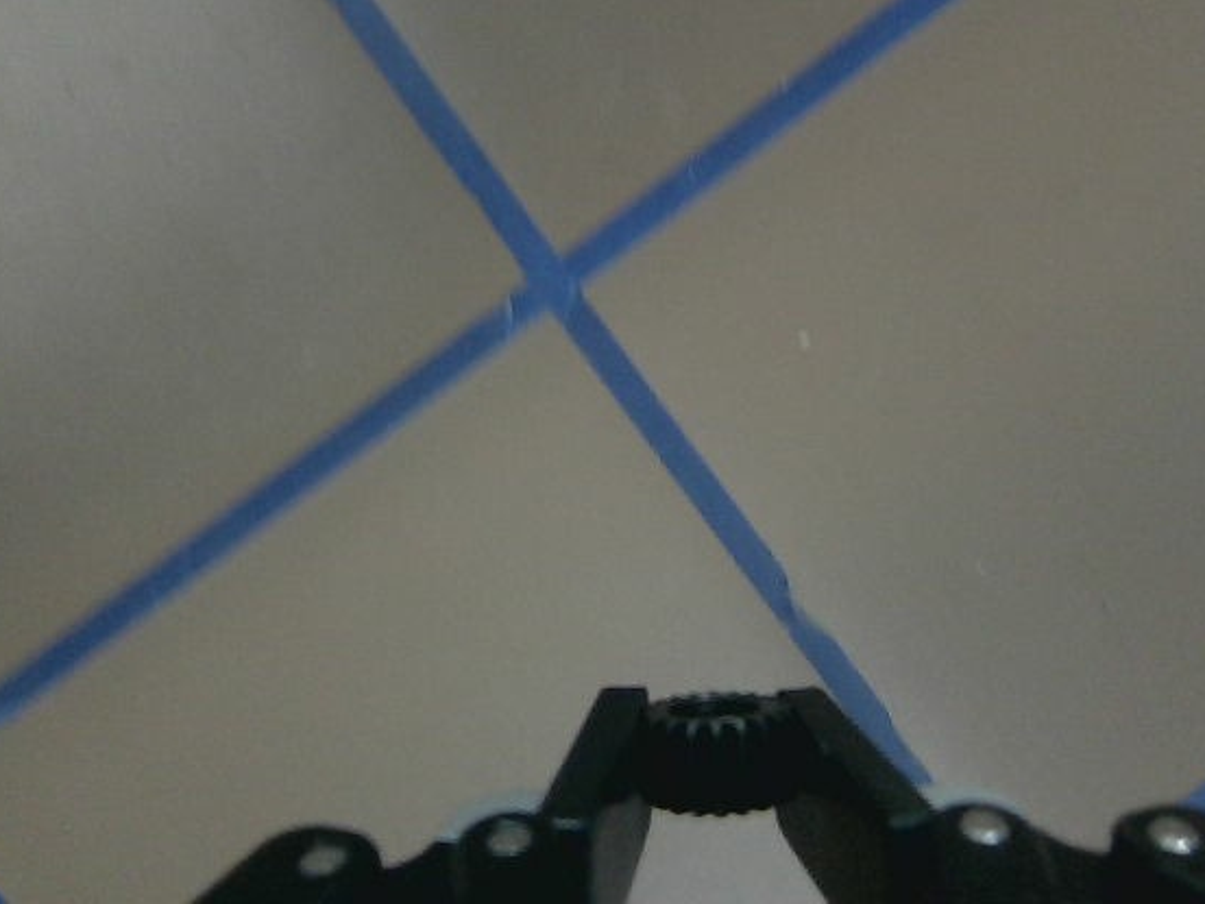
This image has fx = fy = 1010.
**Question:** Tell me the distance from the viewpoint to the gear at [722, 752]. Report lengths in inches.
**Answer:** Depth: 5.3in.

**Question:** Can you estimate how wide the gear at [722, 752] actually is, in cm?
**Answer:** My estimate is 2.1cm.

